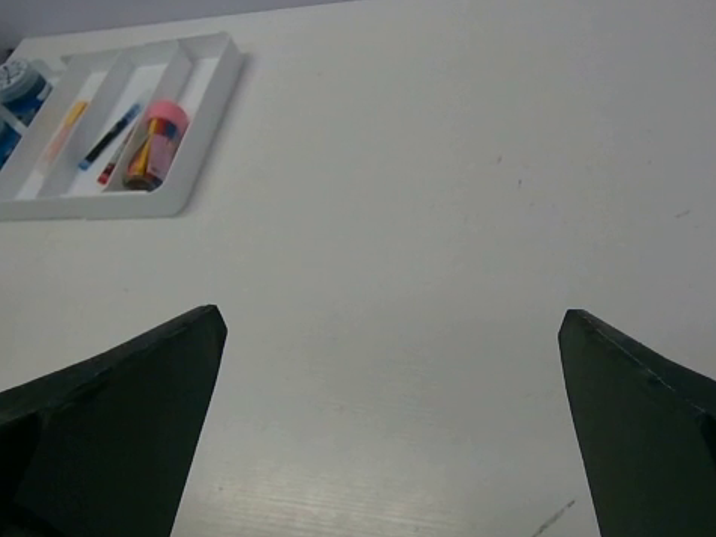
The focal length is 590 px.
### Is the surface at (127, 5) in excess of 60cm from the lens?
Yep.

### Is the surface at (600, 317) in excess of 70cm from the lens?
Nope.

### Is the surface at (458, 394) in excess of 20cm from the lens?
Yep.

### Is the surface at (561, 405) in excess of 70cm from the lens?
Nope.

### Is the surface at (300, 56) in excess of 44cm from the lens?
Yep.

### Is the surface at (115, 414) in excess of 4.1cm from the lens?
Yep.

